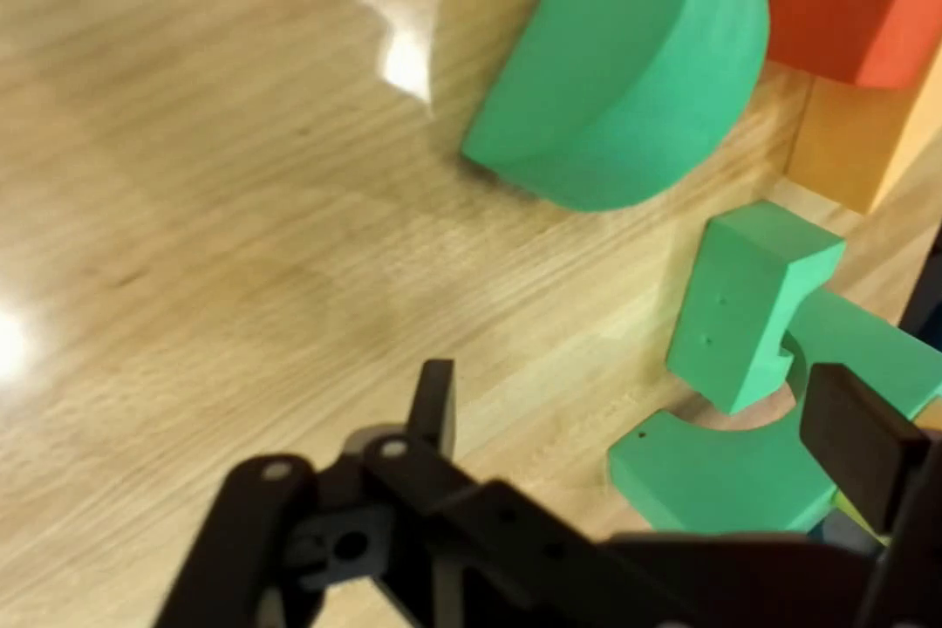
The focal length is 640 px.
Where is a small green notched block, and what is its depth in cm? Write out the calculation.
Location: (739, 306)
Endpoints: (702, 393), (788, 210)
Apparent size = √((788 − 702)² + (393 − 210)²) = 202 px
Physical size ≈ 8.3 cm
Distance = focal length × physical size / apparent size = 640 × 8.3 / 202 = 26.3 cm
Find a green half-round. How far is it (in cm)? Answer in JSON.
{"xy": [627, 95], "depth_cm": 13.0}
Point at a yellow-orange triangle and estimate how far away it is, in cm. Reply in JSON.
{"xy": [843, 148], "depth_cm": 23.3}
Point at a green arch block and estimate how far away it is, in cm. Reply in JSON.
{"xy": [721, 479], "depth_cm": 27.7}
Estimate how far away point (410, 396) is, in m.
0.20
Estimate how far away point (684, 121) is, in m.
0.14
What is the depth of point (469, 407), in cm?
21.7
